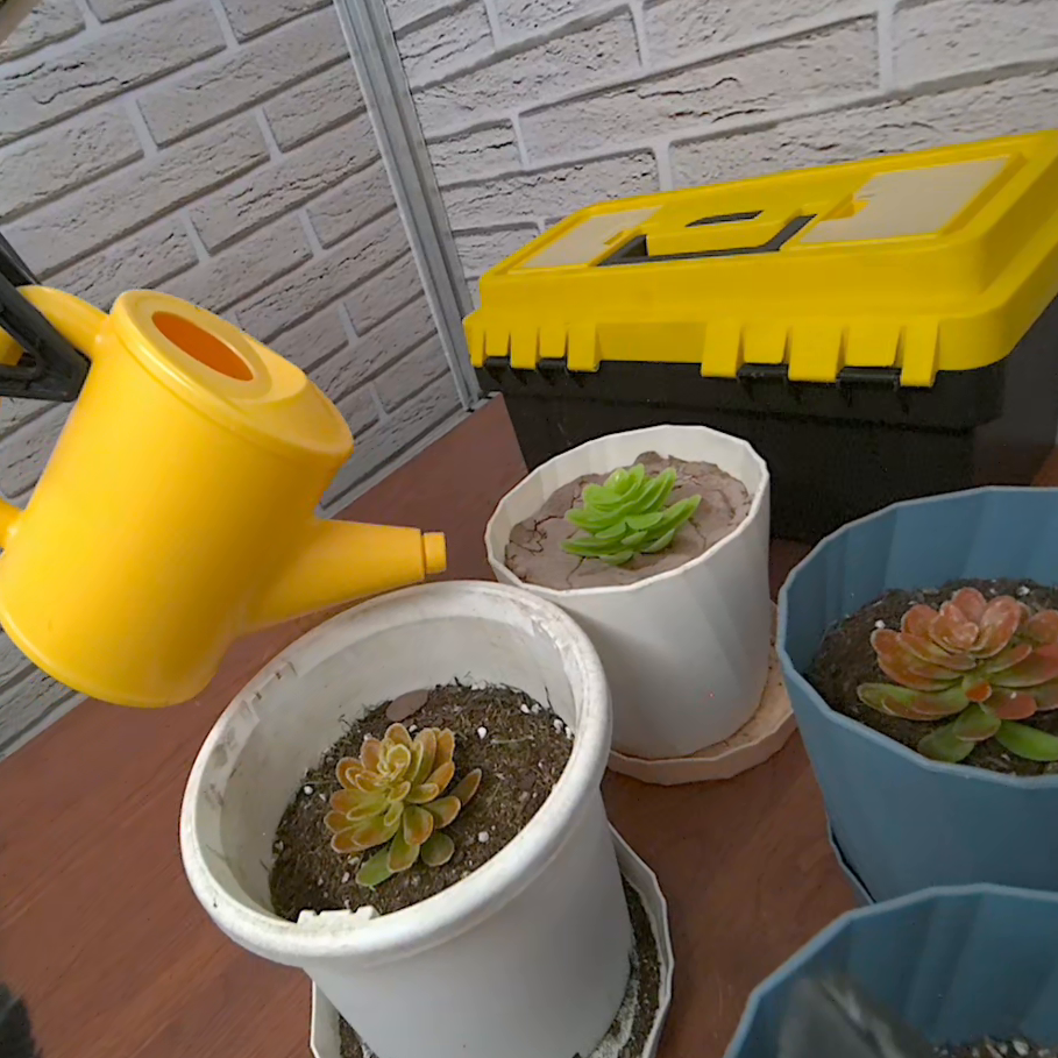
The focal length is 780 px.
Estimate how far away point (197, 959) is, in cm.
43.8
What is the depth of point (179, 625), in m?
0.29
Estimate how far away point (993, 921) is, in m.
0.20
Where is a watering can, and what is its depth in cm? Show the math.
Pixel: (169, 512)
Opposite edges: (0, 548), (317, 386)
Apparent span = sqrt((317 - 0)^2 + (548 - 386)^2) = 356 px
Physical span ≈ 13.0 cm
Depth = focal length * physical span / apparent span = 780 * 13.0 / 356 = 28.5 cm
